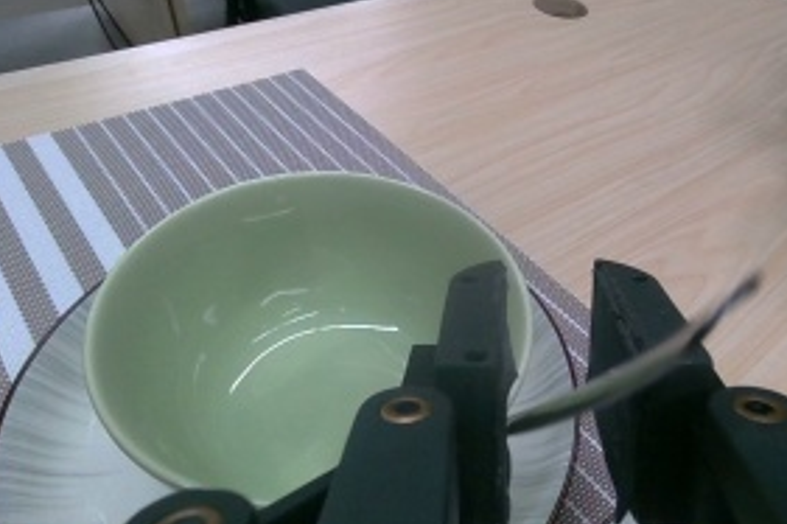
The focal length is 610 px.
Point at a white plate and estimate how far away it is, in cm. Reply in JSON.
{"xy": [68, 488], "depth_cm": 18.6}
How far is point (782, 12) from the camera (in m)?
0.59
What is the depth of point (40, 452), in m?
0.19
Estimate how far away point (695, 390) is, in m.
0.07
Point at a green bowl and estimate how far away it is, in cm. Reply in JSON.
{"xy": [270, 304], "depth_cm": 22.1}
